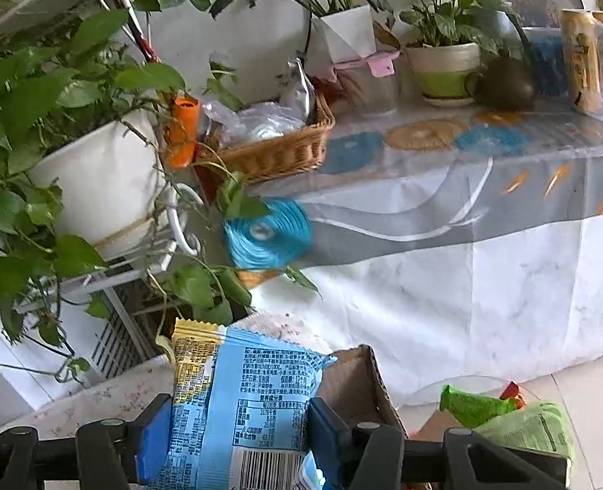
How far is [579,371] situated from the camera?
24.12 inches

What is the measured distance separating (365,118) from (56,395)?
2.194ft

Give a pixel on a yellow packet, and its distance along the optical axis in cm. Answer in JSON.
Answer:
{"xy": [190, 357], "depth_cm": 13.5}

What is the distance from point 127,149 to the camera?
42.7 cm

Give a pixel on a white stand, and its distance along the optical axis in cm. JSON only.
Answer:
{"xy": [178, 222], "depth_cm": 45.5}

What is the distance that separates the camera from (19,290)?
13.90 inches

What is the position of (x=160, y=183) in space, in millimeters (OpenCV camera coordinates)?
(-167, -78, 481)

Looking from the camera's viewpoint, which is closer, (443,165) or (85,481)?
(85,481)

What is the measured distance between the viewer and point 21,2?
0.36 m

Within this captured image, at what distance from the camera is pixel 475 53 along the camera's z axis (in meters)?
0.58

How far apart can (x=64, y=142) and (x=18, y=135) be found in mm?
81

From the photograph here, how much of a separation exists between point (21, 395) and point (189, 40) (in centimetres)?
64.9

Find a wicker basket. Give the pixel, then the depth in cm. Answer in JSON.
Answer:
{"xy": [280, 150], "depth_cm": 51.6}

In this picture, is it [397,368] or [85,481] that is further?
[397,368]

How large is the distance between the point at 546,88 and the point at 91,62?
66.1cm

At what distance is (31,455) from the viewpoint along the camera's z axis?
0.06 metres

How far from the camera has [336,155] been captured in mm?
568

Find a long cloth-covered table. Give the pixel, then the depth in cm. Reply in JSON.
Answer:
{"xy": [503, 239], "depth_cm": 49.8}

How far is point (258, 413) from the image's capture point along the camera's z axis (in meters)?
0.12

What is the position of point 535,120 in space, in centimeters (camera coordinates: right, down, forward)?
(34.8, -19.2, 52.6)

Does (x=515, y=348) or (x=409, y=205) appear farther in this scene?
(x=515, y=348)
